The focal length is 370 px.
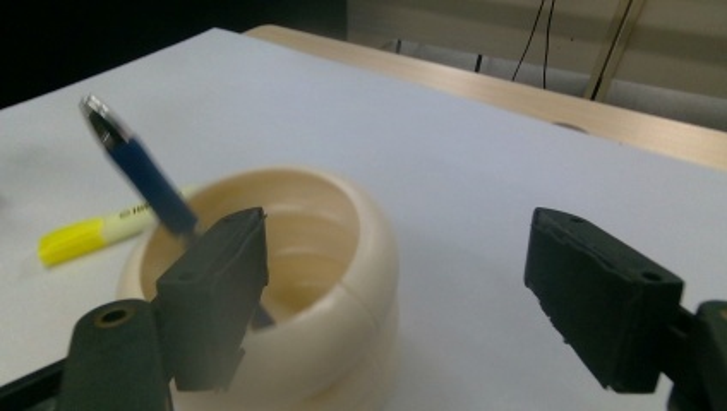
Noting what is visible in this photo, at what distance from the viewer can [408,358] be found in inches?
7.72

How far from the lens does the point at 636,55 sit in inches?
46.81

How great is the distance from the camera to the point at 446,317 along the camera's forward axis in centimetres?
21.2

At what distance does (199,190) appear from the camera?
0.15 metres

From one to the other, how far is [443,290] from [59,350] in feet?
0.74

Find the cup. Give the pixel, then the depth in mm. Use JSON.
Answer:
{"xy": [343, 283], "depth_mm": 116}

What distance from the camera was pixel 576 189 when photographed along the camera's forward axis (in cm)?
28.0

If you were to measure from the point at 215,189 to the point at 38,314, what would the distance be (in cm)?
17.5

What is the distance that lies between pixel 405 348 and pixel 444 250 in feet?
0.24

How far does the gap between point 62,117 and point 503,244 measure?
1.599 feet

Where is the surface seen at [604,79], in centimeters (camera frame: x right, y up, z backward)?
(82.9, 43.1, -127.0)

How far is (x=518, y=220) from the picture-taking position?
26.1 centimetres

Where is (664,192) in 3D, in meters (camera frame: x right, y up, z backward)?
(0.220, 0.009, -0.270)

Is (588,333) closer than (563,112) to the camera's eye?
Yes

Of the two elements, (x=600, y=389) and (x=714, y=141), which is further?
(x=714, y=141)

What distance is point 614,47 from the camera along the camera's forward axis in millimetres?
1195

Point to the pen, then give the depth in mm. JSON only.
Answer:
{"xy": [143, 175], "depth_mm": 117}

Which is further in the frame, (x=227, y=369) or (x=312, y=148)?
(x=312, y=148)

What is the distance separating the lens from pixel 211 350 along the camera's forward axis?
0.07 m
